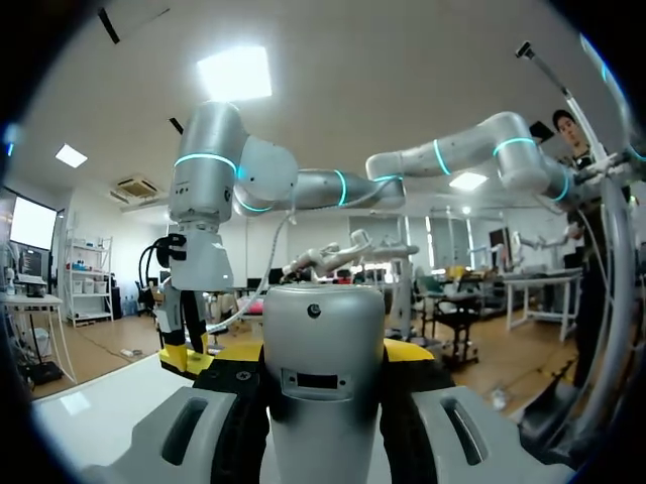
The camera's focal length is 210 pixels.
[request] how far away is pixel 496,236 from the camera in this shot
[reply] 4.38 metres
[request] Pixel 168,167 is less than 1.3 metres from camera, true? (yes/no)
[reply] no
[request] For this image, is pixel 401,87 less than 1.2 metres away from the camera? (yes/no)
[reply] no
[request] Is pixel 426,192 or is pixel 486,118 the farther one from the camera?
[reply] pixel 426,192
[request] What's the depth to pixel 340,120?
[reply] 2.09 metres
[request] how far is pixel 352,227 from pixel 486,118 in real life
[reply] 3.81 metres
[request] Give the 3D distance separating pixel 426,192 and pixel 496,236.
[reply] 2.58 metres
[request] Let me check the distance from pixel 168,167 to pixel 401,87.
[reply] 3.32 metres
